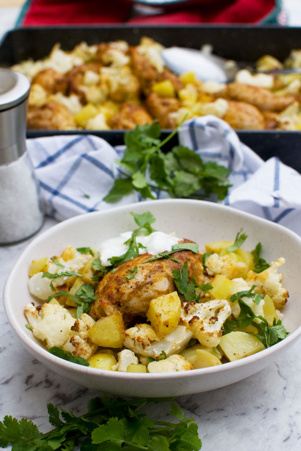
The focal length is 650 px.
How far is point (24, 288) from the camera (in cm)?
48.7
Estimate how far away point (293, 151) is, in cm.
63.5
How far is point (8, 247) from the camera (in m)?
0.591
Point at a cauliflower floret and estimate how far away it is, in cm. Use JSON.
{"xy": [153, 343], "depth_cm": 44.1}
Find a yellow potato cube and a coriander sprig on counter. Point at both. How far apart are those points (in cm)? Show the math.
Yellow potato cube: pixel (165, 313), depth ≈ 43.4 cm
Coriander sprig on counter: pixel (165, 169), depth ≈ 60.1 cm
Offset in the image plane ≈ 11.1 cm
Depth offset = 60.1 - 43.4 = 16.7 cm
Straight-line distance = sqrt(offset in the image plane^2 + depth offset^2) = sqrt(11.1^2 + 16.7^2) = 20.1 cm
